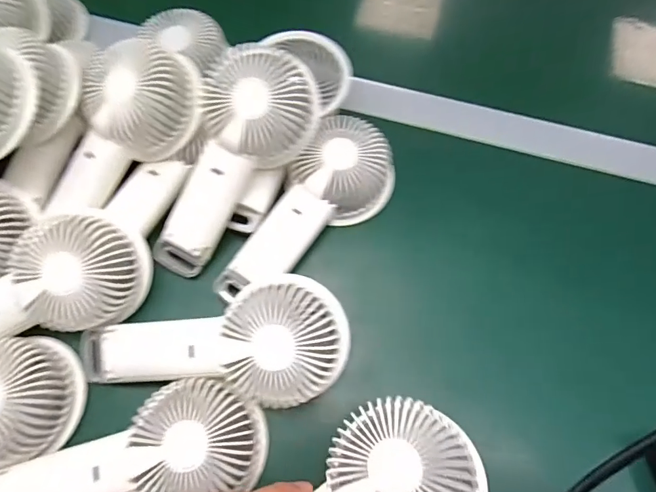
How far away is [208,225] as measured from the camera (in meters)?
0.326

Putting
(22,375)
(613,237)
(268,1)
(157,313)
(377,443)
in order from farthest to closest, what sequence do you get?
(268,1)
(613,237)
(157,313)
(22,375)
(377,443)

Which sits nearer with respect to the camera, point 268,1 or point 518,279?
point 518,279

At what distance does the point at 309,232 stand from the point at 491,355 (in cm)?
48.5

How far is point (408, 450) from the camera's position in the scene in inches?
9.37

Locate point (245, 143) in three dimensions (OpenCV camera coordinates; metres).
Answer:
(-0.060, -0.073, 0.307)

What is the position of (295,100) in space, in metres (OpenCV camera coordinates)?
(-0.024, -0.105, 0.313)

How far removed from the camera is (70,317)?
0.964ft

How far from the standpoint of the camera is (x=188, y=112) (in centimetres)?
32.8

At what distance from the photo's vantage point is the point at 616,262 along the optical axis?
1.876ft

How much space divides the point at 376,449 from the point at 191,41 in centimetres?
35.7

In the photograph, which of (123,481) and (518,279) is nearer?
(123,481)

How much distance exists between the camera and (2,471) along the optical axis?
0.264 m

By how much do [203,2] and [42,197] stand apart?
2.932 ft

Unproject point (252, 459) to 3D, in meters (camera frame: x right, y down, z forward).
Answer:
(-0.050, 0.142, 0.287)

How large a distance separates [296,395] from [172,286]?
135mm

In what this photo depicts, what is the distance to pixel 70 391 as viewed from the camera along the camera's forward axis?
11.64 inches

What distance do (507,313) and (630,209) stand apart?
221 millimetres

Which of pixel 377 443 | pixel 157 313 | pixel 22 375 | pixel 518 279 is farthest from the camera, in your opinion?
pixel 518 279

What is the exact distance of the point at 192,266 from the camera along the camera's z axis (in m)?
0.334

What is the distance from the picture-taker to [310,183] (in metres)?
0.340

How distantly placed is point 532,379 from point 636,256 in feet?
0.769

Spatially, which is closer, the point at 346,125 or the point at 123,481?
the point at 123,481
